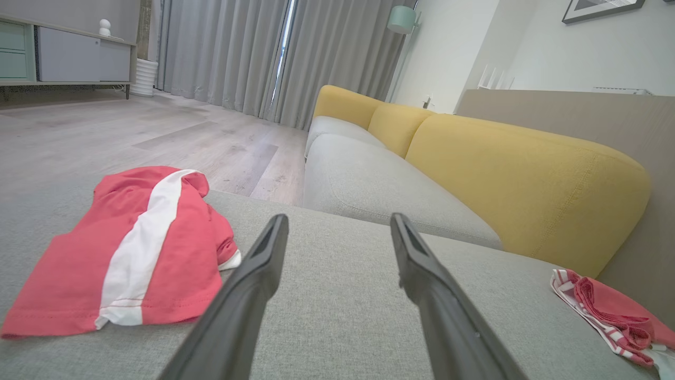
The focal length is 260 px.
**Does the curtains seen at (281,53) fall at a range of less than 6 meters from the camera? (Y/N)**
Y

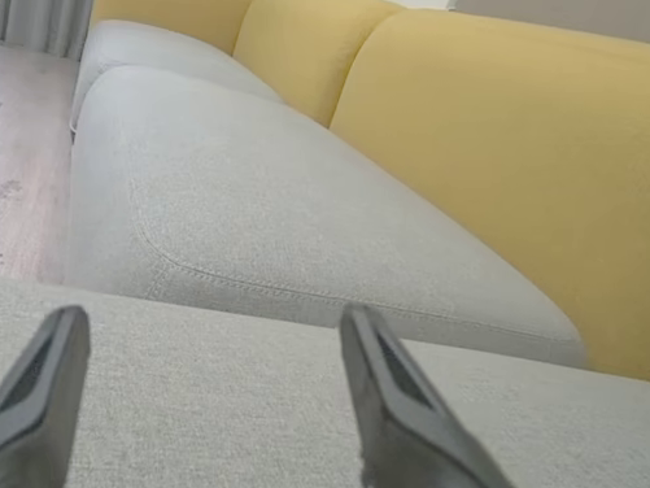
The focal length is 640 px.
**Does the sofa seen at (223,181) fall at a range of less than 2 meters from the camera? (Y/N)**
Y

